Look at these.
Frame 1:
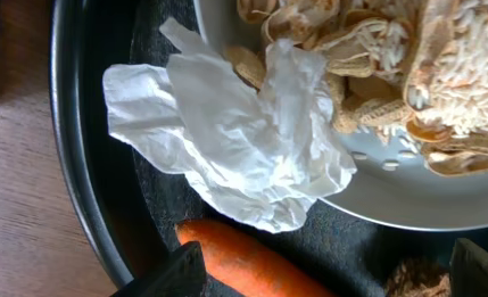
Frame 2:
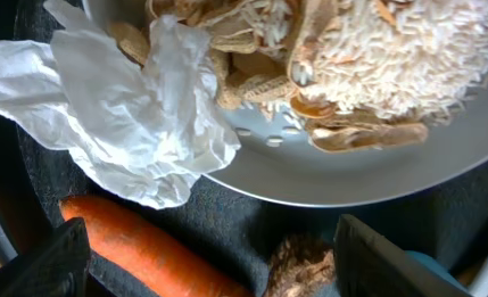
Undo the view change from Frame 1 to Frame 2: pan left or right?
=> left
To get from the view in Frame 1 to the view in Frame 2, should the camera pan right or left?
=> right
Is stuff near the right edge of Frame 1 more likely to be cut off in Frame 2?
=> no
